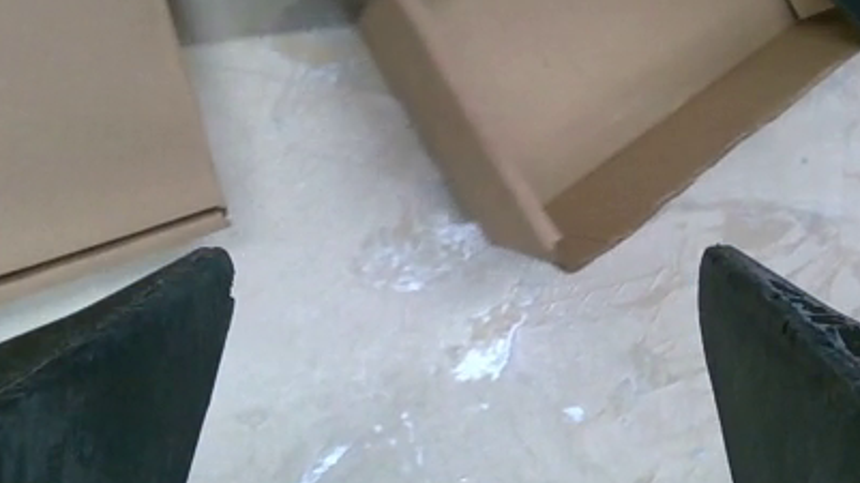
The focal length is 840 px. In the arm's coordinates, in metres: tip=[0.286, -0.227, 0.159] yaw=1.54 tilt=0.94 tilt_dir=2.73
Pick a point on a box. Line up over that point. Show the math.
Box: at (11, 136)
Where the gripper would land: (284, 207)
Error right in the image ≈ -0.077 m
Error up in the image ≈ 0.024 m
Image right, in the arm's axes = (cos(yaw), sin(yaw)) = (cos(1.54), sin(1.54)) = (0.031, 1.000)
Image up, in the arm's axes = (-sin(yaw), cos(yaw)) = (-1.000, 0.031)
Move = error right * image right + error up * image up = -0.077 * (0.031, 1.000) + 0.024 * (-1.000, 0.031) = (-0.026, -0.076) m
Goal = tip + move = (0.286, -0.227) + (-0.026, -0.076) = (0.260, -0.303) m
Distance to move = sqrt((-0.026)^2 + (-0.076)^2) = 0.080 m
Lined up to begin with (within 0.02 m)? 0.080 >= 0.02, so no
